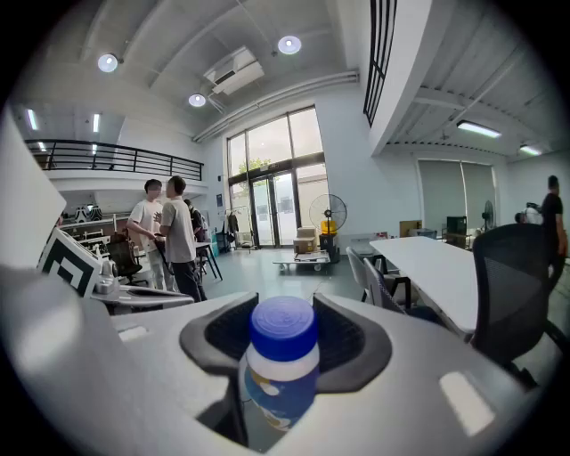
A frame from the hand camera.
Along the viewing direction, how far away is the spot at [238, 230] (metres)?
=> 4.653 metres
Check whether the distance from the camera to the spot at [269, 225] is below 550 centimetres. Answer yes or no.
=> yes
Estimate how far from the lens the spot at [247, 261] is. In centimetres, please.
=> 340.0 centimetres
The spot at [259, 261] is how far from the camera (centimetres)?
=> 334.4 centimetres
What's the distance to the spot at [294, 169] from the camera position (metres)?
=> 3.840 metres
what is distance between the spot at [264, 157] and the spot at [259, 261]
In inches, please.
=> 130.2 inches
